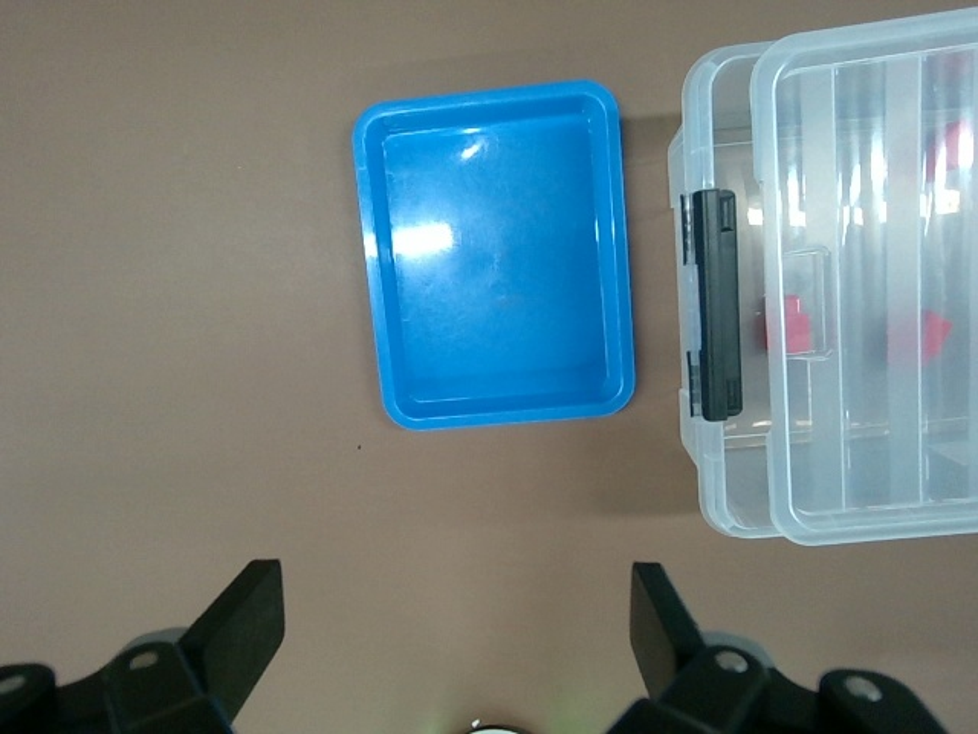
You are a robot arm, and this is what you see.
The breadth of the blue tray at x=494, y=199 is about twenty-six centimetres.
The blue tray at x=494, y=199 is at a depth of sixty-two centimetres.
